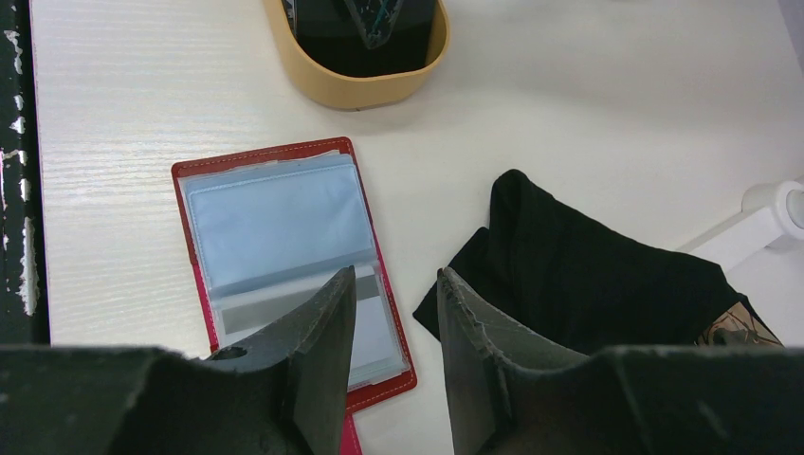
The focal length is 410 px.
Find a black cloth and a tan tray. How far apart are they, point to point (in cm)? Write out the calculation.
Black cloth: at (601, 291), depth ≈ 26.4 cm
Tan tray: at (341, 92), depth ≈ 24.0 cm
Offset across the image ≈ 20.4 cm
Depth offset = 26.4 − 24.0 = 2.4 cm
Distance = √(offset across the image² + depth offset²) = √(20.4² + 2.4²) = 20.5 cm
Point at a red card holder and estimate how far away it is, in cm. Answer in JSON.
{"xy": [367, 395], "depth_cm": 22.8}
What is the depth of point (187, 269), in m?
0.219
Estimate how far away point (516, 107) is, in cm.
31.4
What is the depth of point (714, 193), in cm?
36.9
